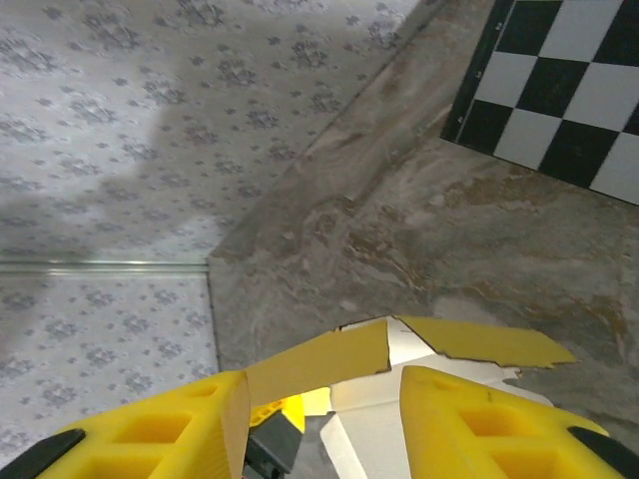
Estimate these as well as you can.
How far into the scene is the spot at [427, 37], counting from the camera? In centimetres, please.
From where the picture was taken, the spot at [427, 37] is about 43.5 centimetres away.

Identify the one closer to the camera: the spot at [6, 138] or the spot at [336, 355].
The nearer to the camera, of the spot at [6, 138] and the spot at [336, 355], is the spot at [336, 355].

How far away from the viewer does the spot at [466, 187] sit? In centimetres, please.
The picture puts the spot at [466, 187] at a depth of 38.9 centimetres.

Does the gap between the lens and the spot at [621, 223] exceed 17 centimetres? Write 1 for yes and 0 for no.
1

